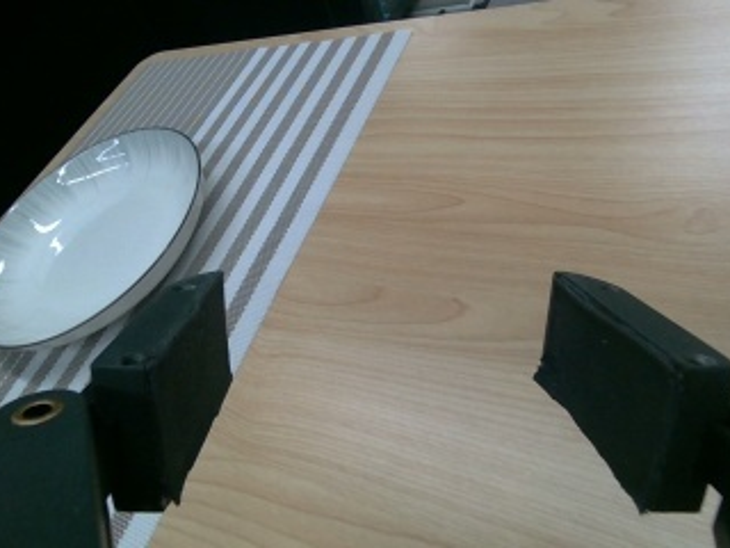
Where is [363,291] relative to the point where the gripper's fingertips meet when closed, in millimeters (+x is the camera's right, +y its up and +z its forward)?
(-5, -2, 138)

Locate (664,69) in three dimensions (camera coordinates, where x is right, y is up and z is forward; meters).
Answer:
(0.160, 0.109, 0.270)

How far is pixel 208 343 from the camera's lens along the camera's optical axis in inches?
3.46

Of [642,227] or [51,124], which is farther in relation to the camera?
[51,124]

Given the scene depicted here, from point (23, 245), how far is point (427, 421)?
324 mm

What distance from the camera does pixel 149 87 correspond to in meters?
0.477

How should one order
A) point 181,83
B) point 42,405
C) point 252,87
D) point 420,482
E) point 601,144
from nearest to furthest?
point 42,405 < point 420,482 < point 601,144 < point 252,87 < point 181,83

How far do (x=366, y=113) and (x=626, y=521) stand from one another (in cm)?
27.0

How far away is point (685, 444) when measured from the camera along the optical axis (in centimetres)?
6.9

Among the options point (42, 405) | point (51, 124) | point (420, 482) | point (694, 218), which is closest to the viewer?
point (42, 405)

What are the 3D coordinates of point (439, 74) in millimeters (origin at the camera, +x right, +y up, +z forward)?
(50, 134, 335)

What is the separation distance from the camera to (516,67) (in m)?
0.312

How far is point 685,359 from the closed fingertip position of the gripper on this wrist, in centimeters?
6.0

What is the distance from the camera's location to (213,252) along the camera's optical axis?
306mm

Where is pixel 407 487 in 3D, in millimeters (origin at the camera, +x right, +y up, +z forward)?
(16, -82, 191)

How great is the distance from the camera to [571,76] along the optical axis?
0.955ft

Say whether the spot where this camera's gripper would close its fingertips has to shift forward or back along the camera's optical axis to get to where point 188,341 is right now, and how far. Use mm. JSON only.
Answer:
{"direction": "back", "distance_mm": 34}

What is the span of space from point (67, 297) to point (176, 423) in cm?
30.8

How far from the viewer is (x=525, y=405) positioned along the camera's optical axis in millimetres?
194

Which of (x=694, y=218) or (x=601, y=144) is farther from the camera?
(x=601, y=144)

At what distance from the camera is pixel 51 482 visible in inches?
2.05

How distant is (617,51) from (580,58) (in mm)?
19

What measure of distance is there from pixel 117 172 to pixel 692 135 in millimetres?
369

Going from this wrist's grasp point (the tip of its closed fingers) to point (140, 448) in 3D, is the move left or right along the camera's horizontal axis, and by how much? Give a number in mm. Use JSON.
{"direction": "left", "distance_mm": 36}

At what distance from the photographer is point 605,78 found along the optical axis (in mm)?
280

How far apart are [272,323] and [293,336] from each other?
0.017 meters

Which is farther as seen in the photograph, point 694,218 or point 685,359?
point 694,218
